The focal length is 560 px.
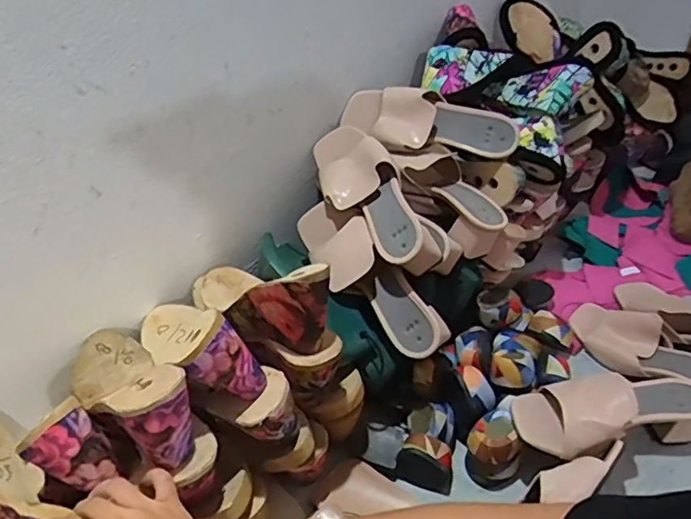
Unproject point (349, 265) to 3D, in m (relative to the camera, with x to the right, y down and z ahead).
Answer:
(0.005, 0.008, 0.659)

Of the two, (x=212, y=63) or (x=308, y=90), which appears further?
(x=308, y=90)

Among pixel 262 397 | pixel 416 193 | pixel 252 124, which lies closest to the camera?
pixel 262 397

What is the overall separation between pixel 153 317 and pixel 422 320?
315 mm

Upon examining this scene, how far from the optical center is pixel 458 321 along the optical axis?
0.763 meters

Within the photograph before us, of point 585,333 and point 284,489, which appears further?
point 585,333

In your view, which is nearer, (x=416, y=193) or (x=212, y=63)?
(x=212, y=63)

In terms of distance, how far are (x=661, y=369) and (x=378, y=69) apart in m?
0.538

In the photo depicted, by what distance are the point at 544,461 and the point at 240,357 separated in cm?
36.8

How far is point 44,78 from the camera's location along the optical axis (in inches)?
18.71

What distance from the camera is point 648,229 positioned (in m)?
0.936

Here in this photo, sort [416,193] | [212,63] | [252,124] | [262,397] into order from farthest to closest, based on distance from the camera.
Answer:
[416,193] → [252,124] → [212,63] → [262,397]

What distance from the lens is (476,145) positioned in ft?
2.392

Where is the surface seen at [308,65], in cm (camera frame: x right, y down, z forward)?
(-4.6, -24.1, 69.7)

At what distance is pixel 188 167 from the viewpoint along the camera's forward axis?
623mm

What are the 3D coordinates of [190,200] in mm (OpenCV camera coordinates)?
(-180, -68, 649)

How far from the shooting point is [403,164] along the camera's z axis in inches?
28.81

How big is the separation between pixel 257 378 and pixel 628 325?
0.521 m

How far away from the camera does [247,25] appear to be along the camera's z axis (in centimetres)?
60.3

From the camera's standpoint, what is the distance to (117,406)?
44.3 centimetres

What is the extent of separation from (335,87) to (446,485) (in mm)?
514

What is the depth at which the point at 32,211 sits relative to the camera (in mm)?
516

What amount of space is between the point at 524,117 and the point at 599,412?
1.386 feet
